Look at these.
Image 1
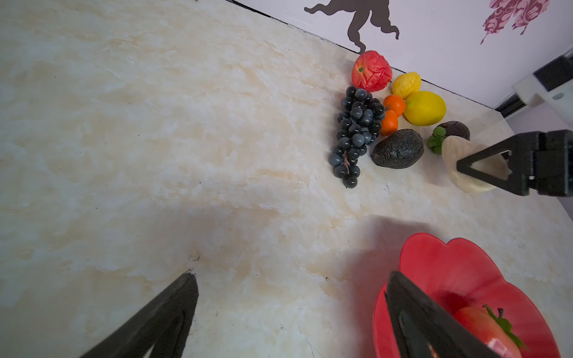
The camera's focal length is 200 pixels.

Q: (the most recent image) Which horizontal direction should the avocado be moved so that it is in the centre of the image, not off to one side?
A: left
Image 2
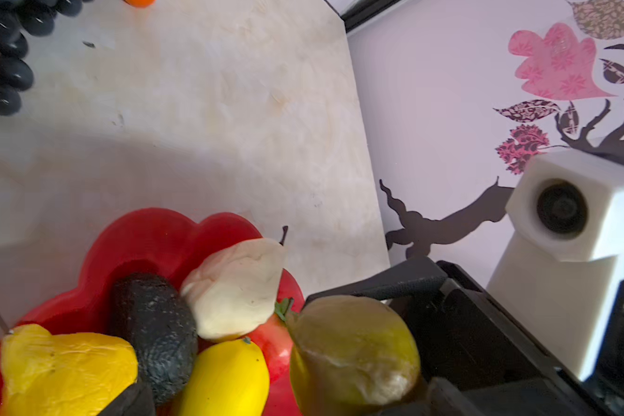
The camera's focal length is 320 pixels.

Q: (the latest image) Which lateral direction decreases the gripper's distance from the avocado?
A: left
